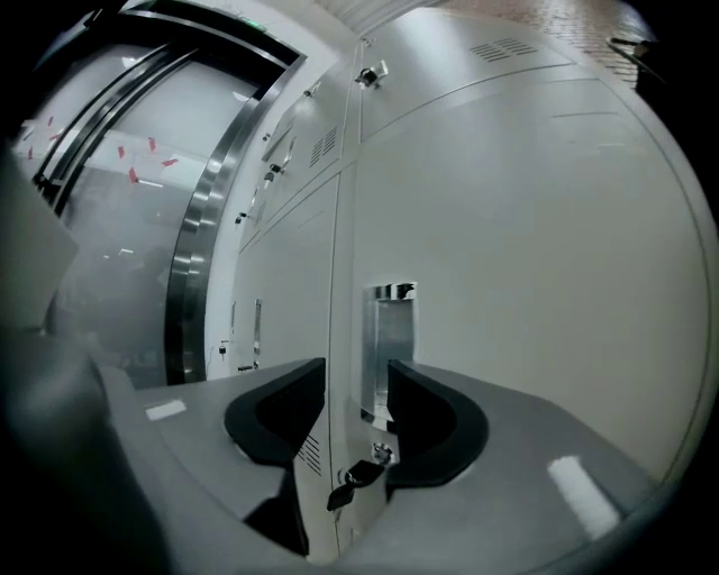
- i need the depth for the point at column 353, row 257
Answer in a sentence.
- From the viewpoint of this photo, the point at column 353, row 257 is 0.158 m away.
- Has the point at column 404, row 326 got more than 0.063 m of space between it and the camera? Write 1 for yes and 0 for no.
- 1
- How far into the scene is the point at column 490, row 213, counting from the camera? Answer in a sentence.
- The distance between the lens and the point at column 490, row 213 is 0.085 m.
